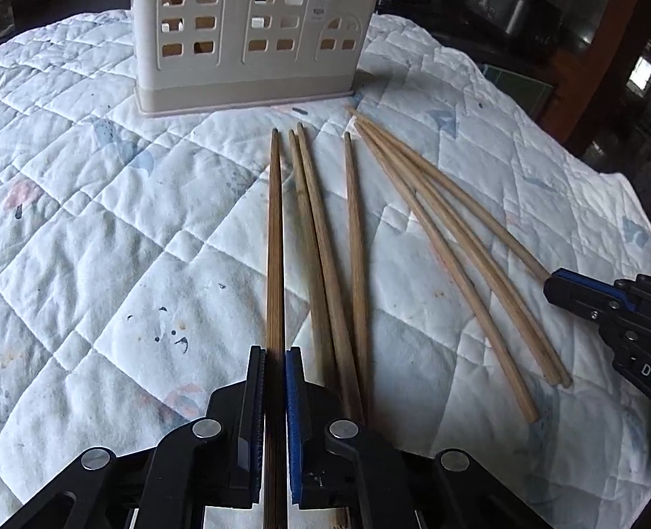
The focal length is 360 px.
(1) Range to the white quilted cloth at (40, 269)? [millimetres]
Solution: The camera is 141 mm from the white quilted cloth at (40, 269).
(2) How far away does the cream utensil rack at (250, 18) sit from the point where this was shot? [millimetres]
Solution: I'd estimate 201 mm.
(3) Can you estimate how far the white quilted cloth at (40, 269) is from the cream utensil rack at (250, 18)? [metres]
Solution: 0.21 m or so.
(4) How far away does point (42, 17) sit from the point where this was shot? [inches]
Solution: Close to 17 in.
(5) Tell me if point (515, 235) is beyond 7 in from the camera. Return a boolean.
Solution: True
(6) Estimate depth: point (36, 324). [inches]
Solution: 5 in, roughly.
